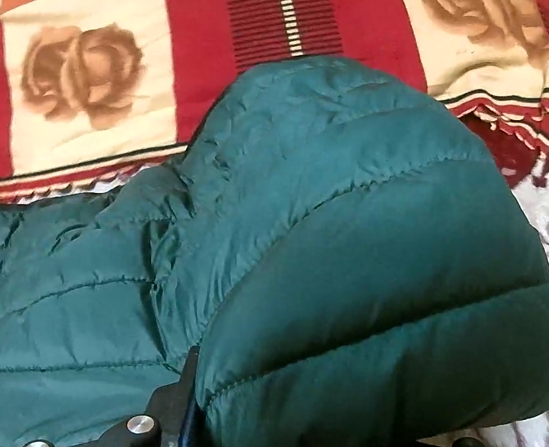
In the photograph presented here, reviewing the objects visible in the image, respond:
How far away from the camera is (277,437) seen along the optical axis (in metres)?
0.07

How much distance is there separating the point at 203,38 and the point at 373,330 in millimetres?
389

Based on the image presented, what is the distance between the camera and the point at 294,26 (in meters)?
0.35

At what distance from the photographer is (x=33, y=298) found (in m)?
0.16

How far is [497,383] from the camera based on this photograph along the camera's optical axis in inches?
2.44

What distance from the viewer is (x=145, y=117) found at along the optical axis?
1.246ft

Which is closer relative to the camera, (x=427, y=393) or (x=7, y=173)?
(x=427, y=393)

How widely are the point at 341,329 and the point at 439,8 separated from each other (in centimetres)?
41.2

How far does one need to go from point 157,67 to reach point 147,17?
0.07 metres

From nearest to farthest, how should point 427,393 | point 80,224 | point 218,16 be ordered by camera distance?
point 427,393 → point 80,224 → point 218,16

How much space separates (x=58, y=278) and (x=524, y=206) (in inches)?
13.81

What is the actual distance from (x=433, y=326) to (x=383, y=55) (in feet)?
1.17

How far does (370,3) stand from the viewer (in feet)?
1.10

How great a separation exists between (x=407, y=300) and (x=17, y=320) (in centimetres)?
19.0

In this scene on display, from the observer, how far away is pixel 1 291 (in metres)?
0.17

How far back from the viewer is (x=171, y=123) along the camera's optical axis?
378mm

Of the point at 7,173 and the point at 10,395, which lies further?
the point at 7,173

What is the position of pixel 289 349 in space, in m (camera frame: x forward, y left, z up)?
(0.074, -0.004, -0.028)

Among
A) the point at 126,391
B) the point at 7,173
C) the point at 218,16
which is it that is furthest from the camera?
the point at 7,173

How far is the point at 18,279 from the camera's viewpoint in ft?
0.57

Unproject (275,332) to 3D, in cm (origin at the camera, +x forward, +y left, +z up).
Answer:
(7.6, 0.0, -2.4)

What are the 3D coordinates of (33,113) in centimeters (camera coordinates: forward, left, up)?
(39.3, 33.3, 16.9)
